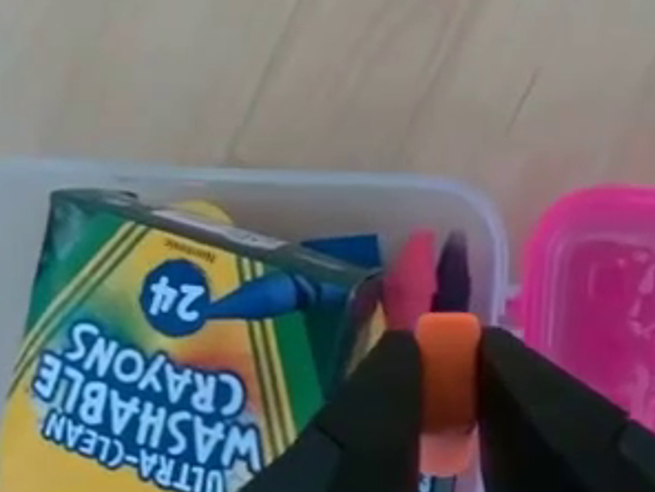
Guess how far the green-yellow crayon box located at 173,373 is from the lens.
6.0 in
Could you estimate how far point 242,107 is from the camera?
7.8 in
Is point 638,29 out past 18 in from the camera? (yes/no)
No
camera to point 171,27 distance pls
8.0 in
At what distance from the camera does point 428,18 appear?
7.5 in
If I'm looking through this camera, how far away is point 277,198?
7.7 in
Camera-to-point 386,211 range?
7.3 in
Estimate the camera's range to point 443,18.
7.5 in
